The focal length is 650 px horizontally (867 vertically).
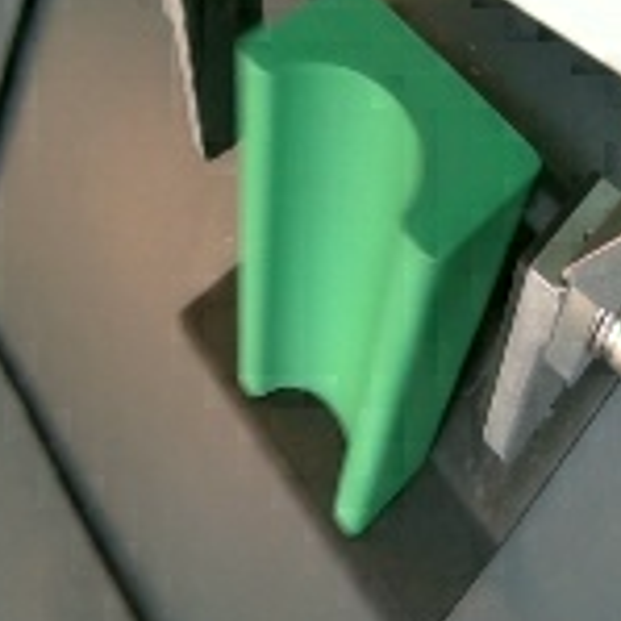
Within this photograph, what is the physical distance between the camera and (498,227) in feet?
0.44

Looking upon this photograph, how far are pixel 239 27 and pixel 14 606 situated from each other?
0.25 metres

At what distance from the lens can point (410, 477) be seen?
0.694 ft

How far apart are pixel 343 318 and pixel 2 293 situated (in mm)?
248

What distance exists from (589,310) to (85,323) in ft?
0.88

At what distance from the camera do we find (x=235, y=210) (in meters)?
0.27

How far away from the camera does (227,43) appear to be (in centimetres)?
15.3

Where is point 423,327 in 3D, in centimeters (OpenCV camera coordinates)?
(2.4, 0.3, 13.6)

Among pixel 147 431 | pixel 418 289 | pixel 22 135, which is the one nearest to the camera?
pixel 418 289

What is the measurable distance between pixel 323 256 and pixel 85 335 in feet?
0.61

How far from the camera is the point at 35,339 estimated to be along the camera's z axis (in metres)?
0.34

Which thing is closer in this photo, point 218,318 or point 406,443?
point 406,443

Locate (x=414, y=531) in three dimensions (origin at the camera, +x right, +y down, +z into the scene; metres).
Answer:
(0.033, 0.053, 0.204)

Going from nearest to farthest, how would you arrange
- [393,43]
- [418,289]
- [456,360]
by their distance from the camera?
[418,289]
[393,43]
[456,360]

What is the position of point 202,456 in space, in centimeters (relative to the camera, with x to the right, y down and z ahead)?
(-4.7, 4.8, 28.2)

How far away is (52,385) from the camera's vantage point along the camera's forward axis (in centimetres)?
34.0

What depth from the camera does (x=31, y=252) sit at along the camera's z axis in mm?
344

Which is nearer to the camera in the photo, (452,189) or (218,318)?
(452,189)

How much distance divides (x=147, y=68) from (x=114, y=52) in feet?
0.07

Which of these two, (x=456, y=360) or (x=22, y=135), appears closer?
(x=456, y=360)

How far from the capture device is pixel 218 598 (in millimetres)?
280

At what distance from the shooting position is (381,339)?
14.4cm

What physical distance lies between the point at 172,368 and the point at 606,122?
0.19 metres
